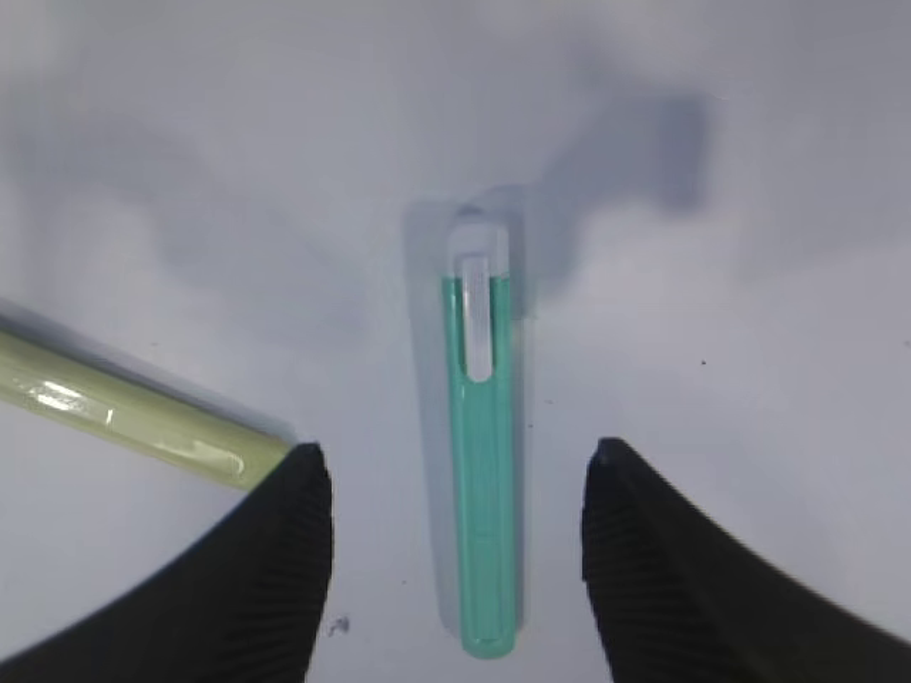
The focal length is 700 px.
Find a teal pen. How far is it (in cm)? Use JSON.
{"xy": [476, 283], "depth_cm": 15.4}
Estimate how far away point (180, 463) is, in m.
0.18
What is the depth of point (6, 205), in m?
0.17
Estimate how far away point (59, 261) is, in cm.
17.2
